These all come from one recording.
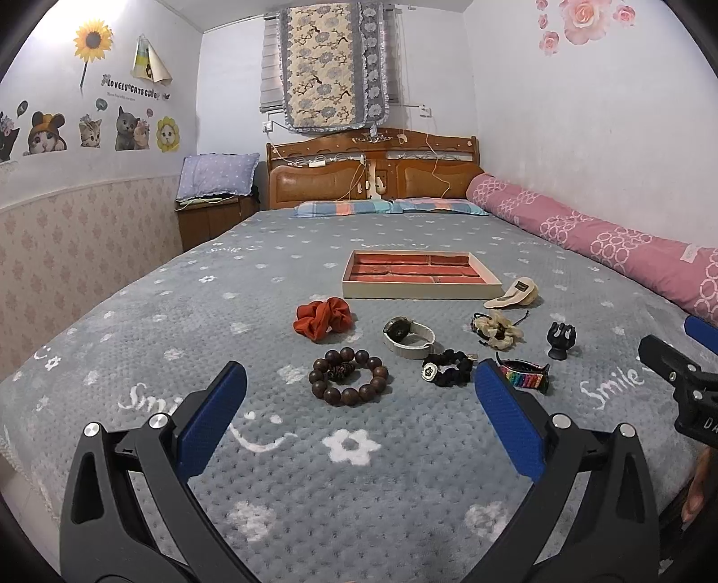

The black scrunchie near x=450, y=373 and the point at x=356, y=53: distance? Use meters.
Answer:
2.48 m
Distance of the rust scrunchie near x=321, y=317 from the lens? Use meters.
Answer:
0.40 m
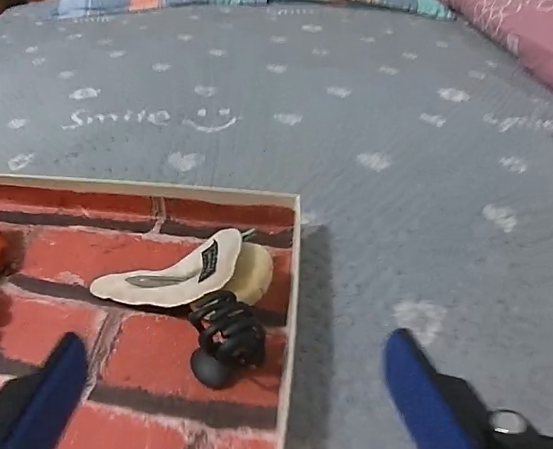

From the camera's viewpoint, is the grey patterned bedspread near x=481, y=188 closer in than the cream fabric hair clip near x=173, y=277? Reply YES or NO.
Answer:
NO
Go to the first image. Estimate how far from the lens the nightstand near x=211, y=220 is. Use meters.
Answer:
1.85 m
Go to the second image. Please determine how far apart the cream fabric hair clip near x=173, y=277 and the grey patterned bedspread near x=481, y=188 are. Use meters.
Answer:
0.33 m
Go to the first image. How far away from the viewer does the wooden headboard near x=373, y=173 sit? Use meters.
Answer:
2.03 m
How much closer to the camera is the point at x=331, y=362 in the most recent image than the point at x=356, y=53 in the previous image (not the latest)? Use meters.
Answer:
1.44 m
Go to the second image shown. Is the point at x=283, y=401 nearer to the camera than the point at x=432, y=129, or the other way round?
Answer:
the point at x=283, y=401
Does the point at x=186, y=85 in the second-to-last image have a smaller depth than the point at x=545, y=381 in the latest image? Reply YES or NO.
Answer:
NO
